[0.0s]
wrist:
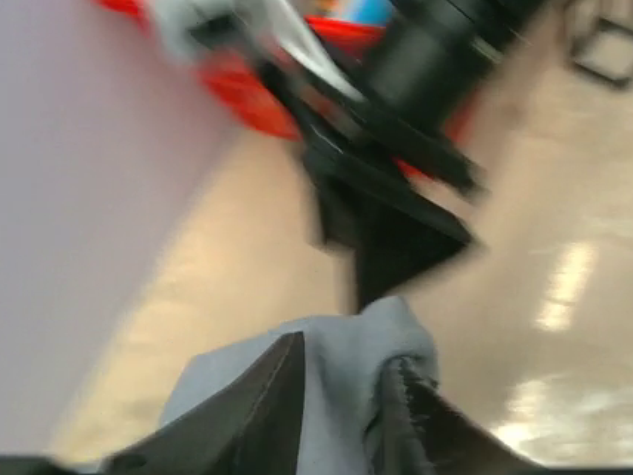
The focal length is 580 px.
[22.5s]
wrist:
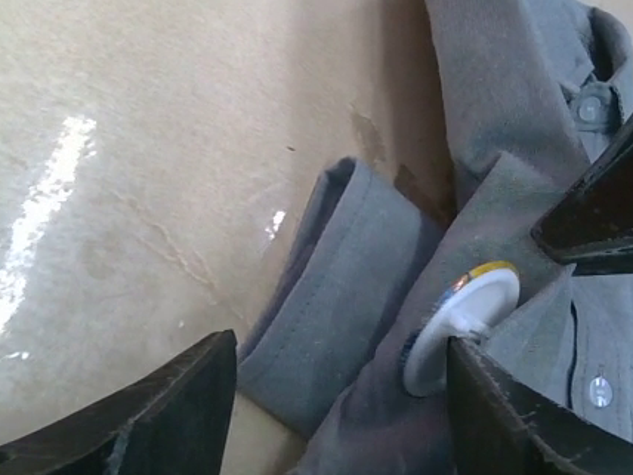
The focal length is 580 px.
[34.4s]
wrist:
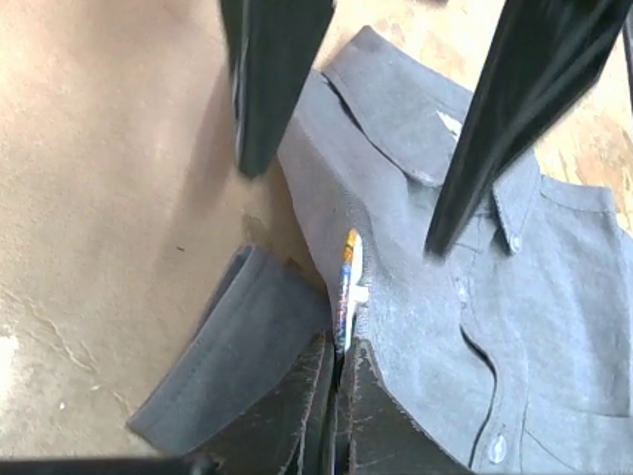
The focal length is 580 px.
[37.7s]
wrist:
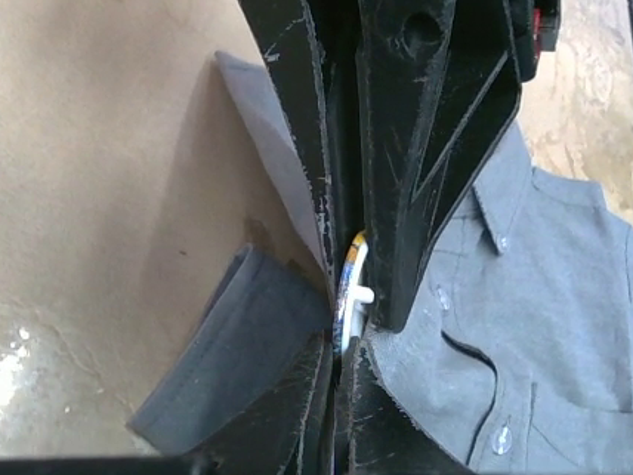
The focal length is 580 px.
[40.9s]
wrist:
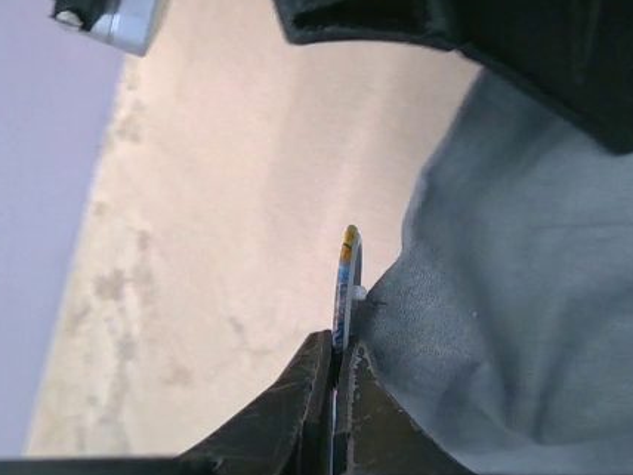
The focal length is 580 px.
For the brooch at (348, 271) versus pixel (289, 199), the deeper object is pixel (289, 199).
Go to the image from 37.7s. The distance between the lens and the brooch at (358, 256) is 0.142 meters.
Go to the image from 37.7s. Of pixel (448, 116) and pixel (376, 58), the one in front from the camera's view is pixel (376, 58).
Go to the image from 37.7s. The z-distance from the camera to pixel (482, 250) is 0.330 meters.
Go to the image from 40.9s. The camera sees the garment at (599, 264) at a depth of 0.175 meters.
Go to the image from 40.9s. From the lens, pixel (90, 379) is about 0.465 meters away.
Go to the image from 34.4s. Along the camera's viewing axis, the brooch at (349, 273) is 0.140 meters out.
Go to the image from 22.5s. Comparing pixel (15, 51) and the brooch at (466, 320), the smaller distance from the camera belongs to the brooch at (466, 320).
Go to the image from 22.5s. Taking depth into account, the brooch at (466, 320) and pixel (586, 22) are 0.266 meters apart.
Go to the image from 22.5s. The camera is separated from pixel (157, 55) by 0.198 meters.
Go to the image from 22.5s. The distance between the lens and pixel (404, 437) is 0.151 meters.
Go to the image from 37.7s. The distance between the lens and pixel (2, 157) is 0.235 meters.
